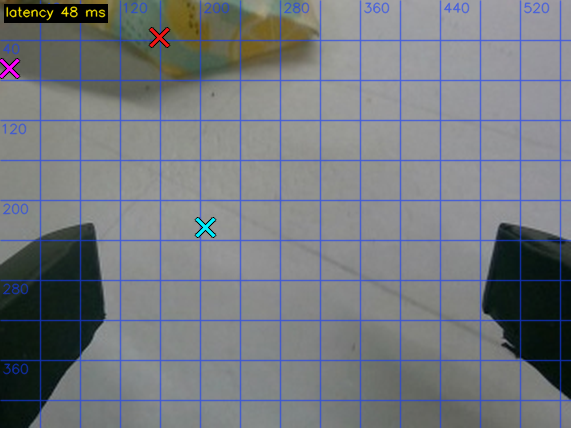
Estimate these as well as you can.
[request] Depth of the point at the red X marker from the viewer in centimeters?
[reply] 20.8 cm
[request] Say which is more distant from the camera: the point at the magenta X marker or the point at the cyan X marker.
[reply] the point at the magenta X marker
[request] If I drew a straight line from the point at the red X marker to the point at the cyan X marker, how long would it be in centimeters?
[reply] 11.7 cm
